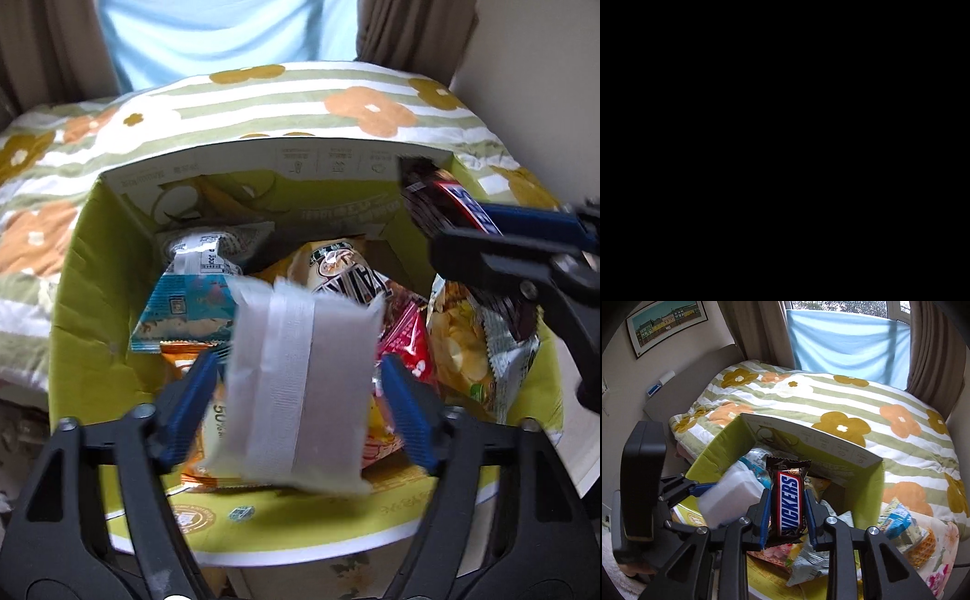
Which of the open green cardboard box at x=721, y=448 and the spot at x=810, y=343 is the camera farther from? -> the spot at x=810, y=343
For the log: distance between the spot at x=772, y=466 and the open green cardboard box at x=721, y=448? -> 20.1 cm
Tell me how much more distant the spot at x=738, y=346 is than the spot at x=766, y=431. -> 72.3 cm
